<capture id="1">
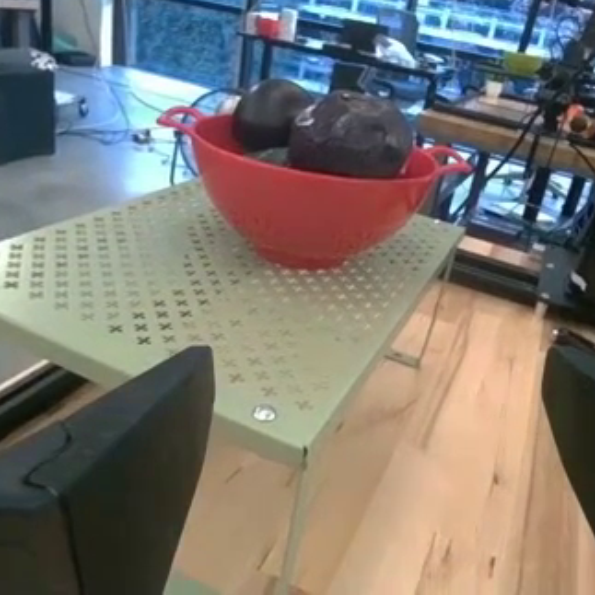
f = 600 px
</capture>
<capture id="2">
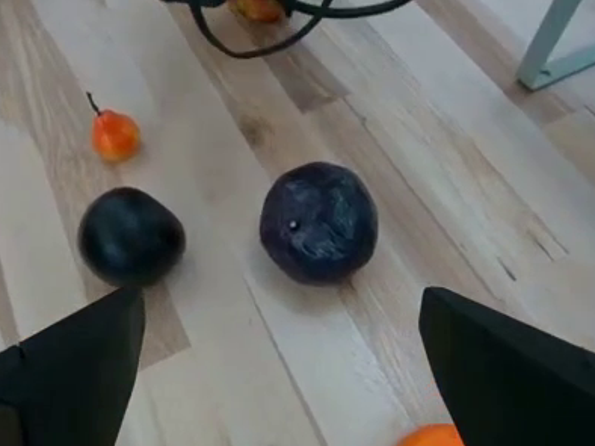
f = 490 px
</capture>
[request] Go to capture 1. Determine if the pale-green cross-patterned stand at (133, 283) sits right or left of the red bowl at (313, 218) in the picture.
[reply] left
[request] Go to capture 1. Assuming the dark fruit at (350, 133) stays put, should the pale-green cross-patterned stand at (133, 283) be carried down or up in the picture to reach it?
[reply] up
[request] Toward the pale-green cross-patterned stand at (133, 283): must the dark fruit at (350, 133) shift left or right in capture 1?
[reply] left
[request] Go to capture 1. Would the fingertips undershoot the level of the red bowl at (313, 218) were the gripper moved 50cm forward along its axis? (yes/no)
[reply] no
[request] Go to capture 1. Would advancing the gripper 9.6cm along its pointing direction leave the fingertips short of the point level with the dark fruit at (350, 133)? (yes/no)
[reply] yes
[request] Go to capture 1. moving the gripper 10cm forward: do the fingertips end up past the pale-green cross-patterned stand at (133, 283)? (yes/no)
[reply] no
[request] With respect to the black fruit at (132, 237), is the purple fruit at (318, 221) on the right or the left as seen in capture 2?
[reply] right
